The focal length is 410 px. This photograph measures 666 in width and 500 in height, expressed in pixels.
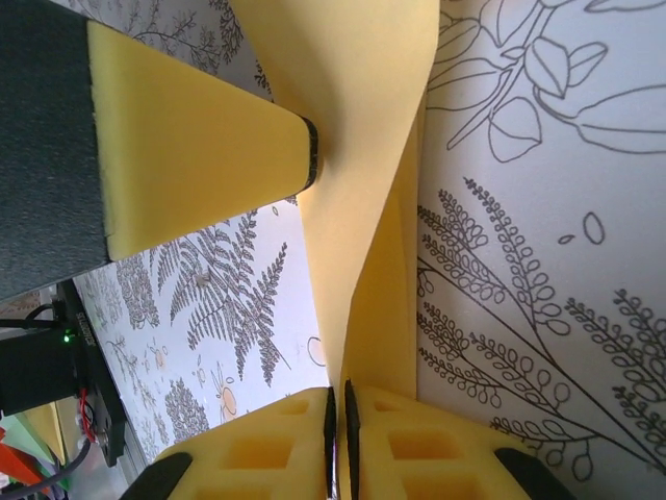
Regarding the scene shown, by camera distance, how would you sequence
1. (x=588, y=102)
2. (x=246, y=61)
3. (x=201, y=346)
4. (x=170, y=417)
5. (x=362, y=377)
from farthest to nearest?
(x=170, y=417) → (x=201, y=346) → (x=246, y=61) → (x=362, y=377) → (x=588, y=102)

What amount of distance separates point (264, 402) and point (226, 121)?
0.10 metres

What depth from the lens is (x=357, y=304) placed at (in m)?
0.09

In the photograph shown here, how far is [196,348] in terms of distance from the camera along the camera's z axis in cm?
17.6

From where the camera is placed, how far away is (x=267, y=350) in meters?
0.13

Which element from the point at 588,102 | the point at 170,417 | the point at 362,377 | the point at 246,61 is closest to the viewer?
the point at 588,102

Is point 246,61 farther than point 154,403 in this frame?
No

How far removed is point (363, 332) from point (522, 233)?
3.9 centimetres

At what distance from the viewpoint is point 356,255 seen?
0.09 m

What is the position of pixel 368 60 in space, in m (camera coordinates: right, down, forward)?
(0.006, -0.036, 0.078)

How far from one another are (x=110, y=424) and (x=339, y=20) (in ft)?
1.08

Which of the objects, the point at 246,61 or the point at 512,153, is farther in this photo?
the point at 246,61

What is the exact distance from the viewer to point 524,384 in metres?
0.07

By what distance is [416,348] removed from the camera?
8.4cm

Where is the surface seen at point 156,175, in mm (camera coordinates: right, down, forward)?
(-28, -12, 64)

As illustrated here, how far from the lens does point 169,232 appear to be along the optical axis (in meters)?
0.07

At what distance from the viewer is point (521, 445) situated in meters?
0.07

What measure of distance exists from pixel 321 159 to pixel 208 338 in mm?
104

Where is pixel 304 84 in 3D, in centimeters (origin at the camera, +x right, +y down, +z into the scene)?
(-0.7, -3.8, 9.3)

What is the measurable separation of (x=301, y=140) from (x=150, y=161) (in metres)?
0.03

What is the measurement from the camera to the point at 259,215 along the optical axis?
123 mm

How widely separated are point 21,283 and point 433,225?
7.0cm

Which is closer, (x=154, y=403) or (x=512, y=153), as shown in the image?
(x=512, y=153)
